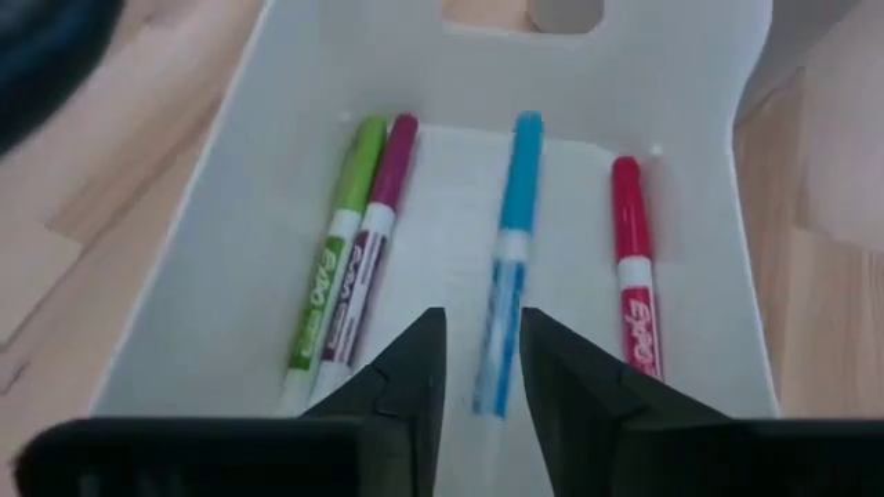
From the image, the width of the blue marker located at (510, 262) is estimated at 0.5 inches.
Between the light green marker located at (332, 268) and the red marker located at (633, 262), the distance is 4.2 inches.
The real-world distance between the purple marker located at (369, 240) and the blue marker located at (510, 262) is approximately 2.0 inches.
